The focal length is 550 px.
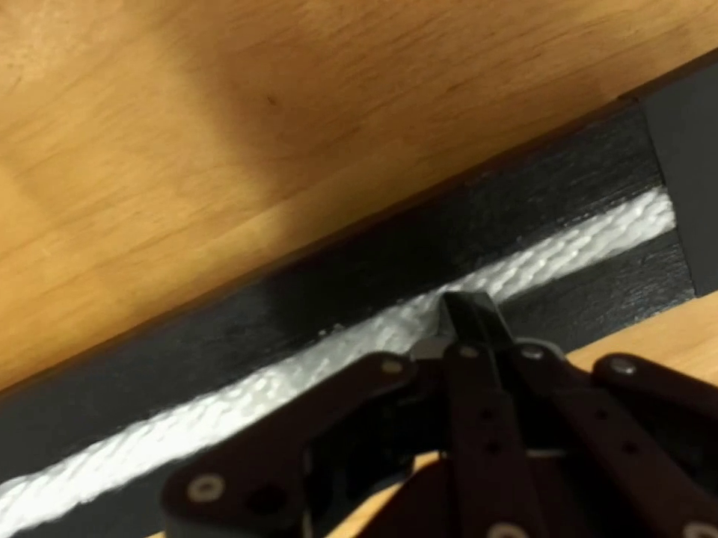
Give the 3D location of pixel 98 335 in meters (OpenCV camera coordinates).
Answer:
(-0.105, 0.027, 0.224)

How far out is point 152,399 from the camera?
172 mm

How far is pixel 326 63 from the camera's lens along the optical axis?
0.193 m

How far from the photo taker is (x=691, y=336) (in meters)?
0.233

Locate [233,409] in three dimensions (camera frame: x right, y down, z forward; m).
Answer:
(-0.039, 0.044, 0.174)

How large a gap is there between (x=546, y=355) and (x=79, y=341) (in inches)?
7.31

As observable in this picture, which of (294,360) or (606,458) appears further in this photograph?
(294,360)

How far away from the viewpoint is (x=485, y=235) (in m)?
0.157

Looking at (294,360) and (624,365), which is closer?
(624,365)

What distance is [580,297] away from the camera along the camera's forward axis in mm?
164

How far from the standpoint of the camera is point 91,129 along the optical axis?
19.8 cm

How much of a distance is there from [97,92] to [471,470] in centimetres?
18.1

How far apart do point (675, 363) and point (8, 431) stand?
256 mm

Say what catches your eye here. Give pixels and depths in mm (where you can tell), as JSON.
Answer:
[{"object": "long black bar", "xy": [369, 277], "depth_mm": 161}, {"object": "white rope", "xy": [174, 433]}]

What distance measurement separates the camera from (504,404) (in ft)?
0.325

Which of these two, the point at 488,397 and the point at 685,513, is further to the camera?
the point at 488,397

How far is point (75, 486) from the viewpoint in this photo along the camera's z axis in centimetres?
18.1
